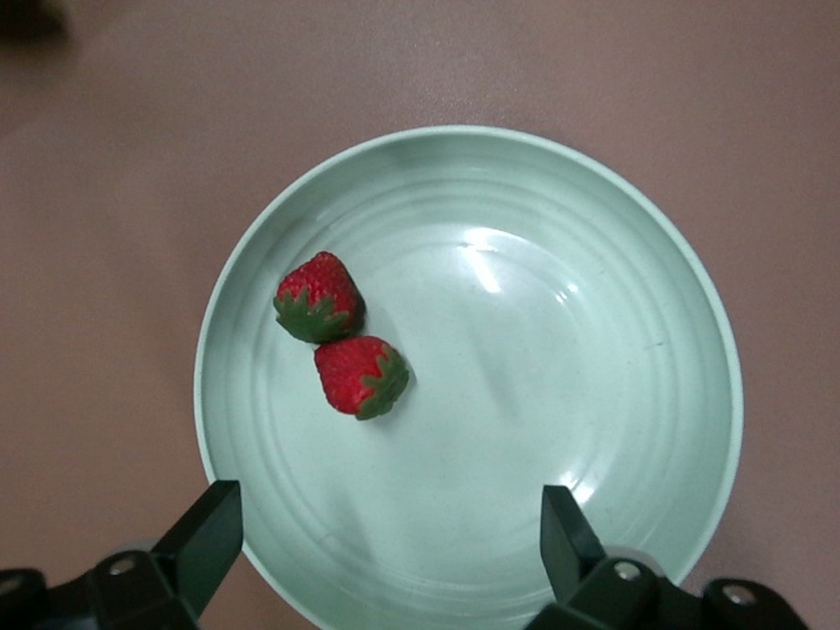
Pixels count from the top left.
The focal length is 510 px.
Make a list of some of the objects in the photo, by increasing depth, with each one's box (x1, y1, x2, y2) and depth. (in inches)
- red strawberry: [315, 336, 410, 420]; 7.2 in
- red strawberry: [274, 252, 365, 344]; 7.4 in
- light green plate: [194, 126, 743, 630]; 7.7 in

